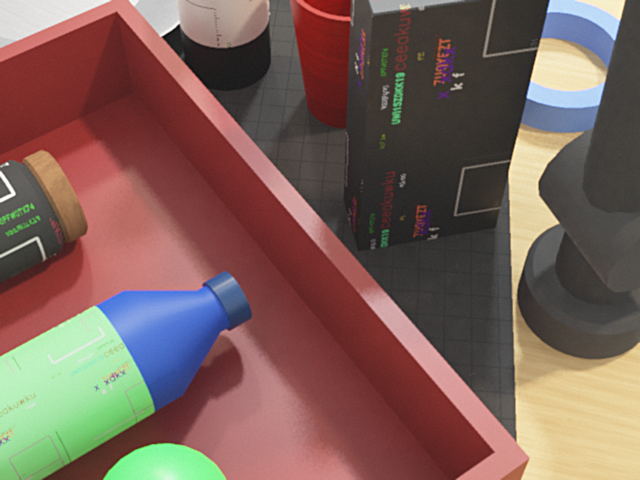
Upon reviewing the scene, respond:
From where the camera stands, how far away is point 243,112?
0.69 m

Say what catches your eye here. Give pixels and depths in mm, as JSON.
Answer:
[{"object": "jar", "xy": [35, 213], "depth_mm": 567}]

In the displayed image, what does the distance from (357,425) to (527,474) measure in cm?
9.3

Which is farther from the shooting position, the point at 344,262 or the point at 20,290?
the point at 20,290

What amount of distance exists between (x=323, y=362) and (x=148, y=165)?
0.596 ft

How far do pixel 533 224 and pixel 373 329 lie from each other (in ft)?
0.54

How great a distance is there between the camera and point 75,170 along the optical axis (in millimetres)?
651

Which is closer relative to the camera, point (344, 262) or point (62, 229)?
point (344, 262)

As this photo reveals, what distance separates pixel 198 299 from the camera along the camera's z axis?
0.54 meters

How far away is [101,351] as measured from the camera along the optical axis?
502 millimetres

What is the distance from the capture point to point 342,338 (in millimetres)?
567

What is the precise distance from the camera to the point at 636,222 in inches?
19.14

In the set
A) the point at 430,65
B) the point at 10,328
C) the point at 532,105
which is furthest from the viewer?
the point at 532,105

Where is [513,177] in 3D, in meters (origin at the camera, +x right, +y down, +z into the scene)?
(0.124, -0.040, 0.655)

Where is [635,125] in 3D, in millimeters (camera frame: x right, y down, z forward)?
(136, -49, 441)

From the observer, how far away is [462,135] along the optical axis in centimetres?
55.0

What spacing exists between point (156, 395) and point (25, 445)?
0.07 metres

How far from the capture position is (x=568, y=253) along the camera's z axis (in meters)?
0.55
